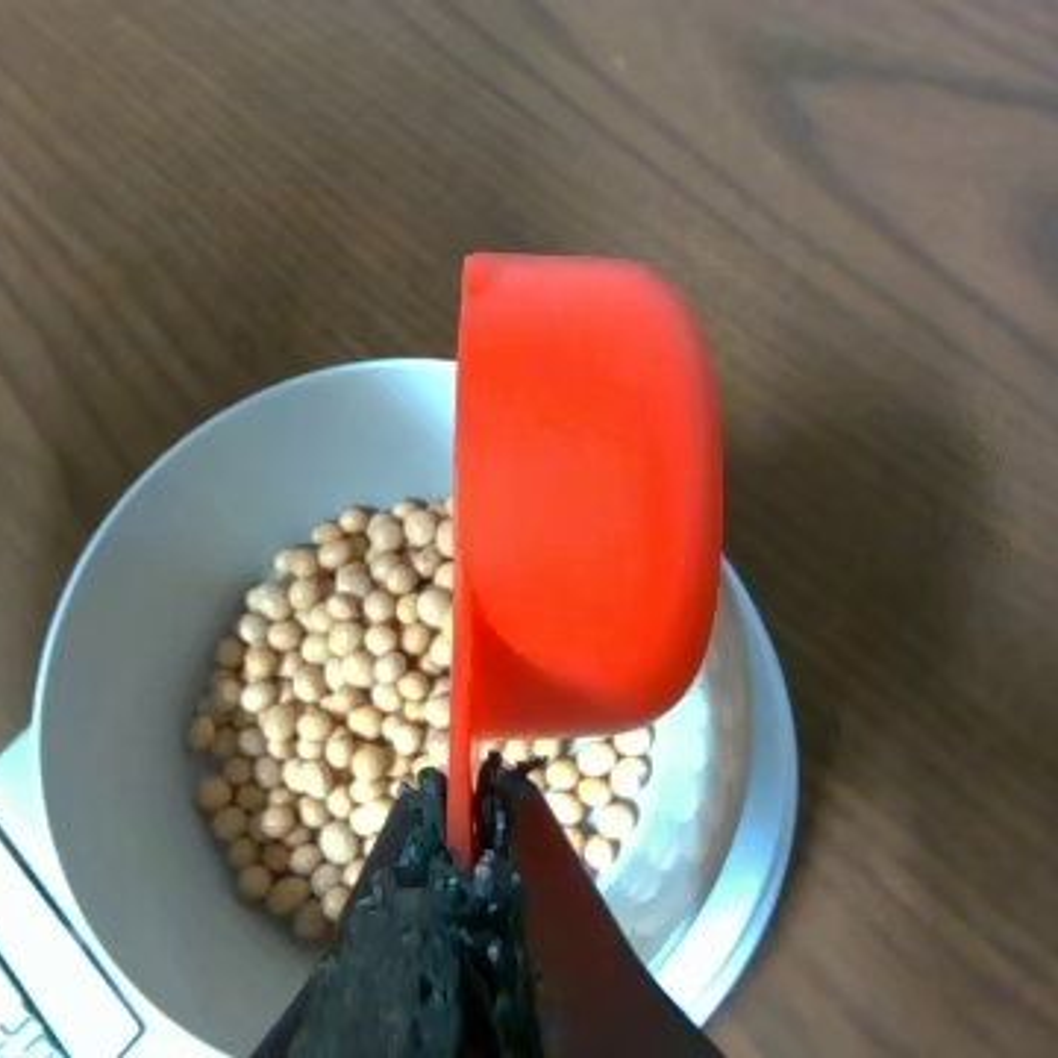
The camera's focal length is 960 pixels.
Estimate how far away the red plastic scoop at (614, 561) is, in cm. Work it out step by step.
Physical size ~ 2.7 cm
Endpoints: (456, 558), (714, 564)
Size in the image = sqrt((714 - 456)**2 + (564 - 558)**2) = 258 px
Distance from the camera = focal length * physical size / size in the image = 960 * 2.7 / 258 = 10.0 cm
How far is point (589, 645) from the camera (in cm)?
9.5
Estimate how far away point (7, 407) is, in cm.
29.2
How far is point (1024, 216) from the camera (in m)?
0.257
